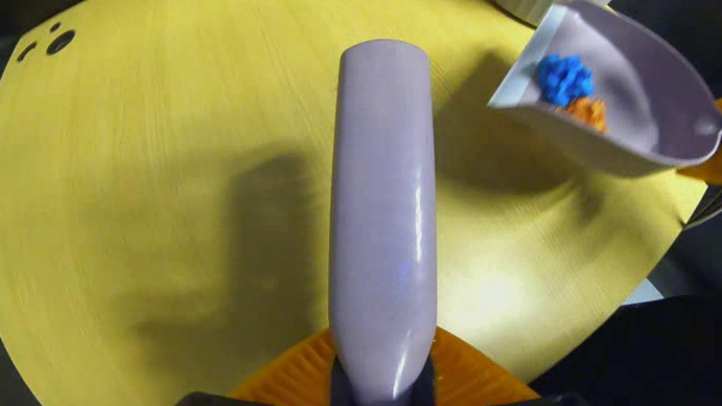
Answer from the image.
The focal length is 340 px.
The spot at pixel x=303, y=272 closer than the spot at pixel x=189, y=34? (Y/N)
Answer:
Y.
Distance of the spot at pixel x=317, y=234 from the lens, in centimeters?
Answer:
25.0 centimetres.
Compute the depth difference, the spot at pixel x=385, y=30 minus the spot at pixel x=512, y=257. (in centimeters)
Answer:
5.9 centimetres.
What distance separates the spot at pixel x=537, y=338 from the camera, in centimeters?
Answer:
23.7 centimetres.
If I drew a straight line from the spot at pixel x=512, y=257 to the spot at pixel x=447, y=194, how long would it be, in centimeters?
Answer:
8.4 centimetres.
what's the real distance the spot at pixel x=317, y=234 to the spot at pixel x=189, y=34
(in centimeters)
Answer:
29.2 centimetres.
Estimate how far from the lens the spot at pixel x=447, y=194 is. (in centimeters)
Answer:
26.8 centimetres.
